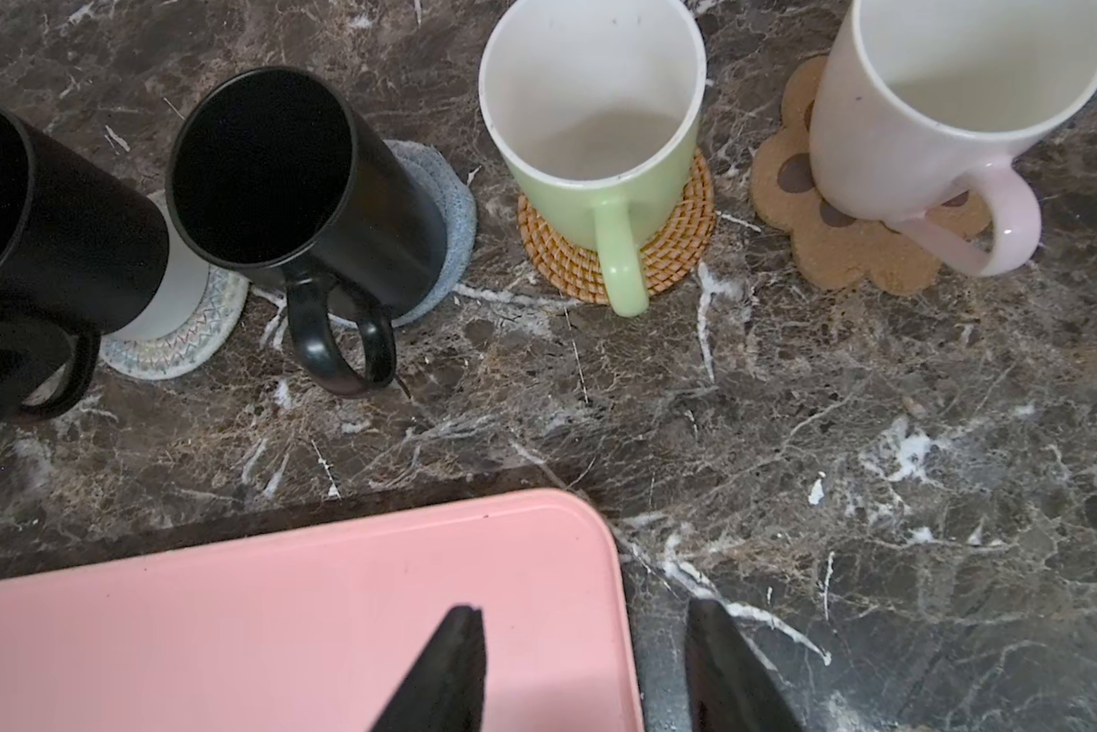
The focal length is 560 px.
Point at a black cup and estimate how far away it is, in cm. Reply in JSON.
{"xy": [298, 204], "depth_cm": 28.9}
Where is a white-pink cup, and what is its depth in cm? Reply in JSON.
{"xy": [975, 39], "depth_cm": 22.6}
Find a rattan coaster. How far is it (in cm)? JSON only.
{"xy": [678, 246], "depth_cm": 29.2}
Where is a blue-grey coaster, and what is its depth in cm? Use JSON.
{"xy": [441, 184], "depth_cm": 31.4}
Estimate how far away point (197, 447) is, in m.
0.306
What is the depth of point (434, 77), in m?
0.336
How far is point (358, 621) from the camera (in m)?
0.276
